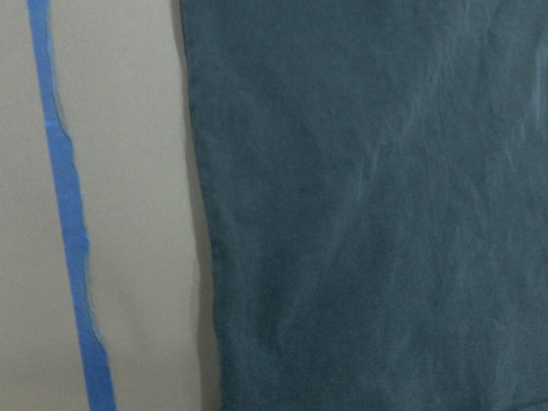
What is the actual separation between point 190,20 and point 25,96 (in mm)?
86

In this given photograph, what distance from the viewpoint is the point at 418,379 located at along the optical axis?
0.205 metres

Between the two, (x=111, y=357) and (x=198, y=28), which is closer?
(x=111, y=357)

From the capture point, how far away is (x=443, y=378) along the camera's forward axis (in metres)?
0.211

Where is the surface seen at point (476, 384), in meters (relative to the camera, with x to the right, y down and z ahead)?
(0.110, 0.096, 0.216)

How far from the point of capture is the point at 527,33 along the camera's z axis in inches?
10.84

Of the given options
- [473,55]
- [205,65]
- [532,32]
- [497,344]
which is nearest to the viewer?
[205,65]

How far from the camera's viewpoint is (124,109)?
0.617 ft

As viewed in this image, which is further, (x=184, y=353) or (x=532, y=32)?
(x=532, y=32)

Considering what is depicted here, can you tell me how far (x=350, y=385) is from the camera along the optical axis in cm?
19.2

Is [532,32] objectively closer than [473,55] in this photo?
No

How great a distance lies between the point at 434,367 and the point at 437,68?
17.5 centimetres

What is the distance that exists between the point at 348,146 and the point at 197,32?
0.098 metres

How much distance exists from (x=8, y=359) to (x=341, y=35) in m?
0.225

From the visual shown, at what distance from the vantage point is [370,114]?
8.83 inches

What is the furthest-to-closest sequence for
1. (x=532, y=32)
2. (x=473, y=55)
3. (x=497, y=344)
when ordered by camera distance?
(x=532, y=32) > (x=473, y=55) > (x=497, y=344)

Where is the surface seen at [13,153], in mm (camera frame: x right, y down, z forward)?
(-113, -23, 171)

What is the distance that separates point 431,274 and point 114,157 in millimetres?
175

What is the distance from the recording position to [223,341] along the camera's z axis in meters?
0.180

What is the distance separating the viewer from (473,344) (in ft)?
0.723

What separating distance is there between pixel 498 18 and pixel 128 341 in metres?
0.301

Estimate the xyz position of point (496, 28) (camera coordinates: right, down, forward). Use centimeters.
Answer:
(14.9, -12.1, 26.6)

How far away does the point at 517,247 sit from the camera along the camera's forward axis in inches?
9.52
